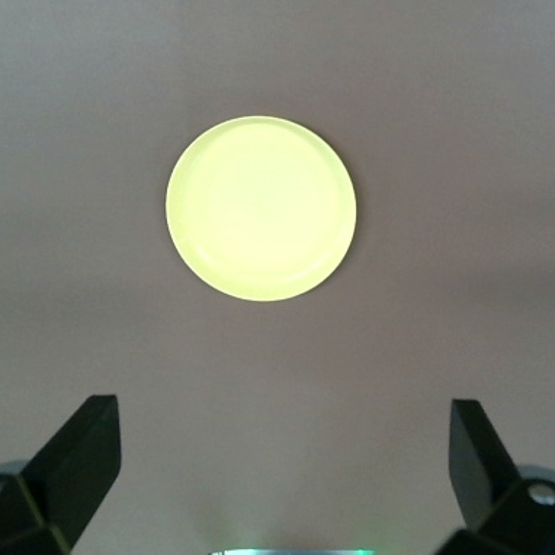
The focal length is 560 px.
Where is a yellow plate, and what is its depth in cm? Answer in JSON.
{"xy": [260, 199], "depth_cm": 56.0}
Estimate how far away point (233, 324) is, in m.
0.596
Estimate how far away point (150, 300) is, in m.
0.592
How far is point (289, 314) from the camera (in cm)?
59.2
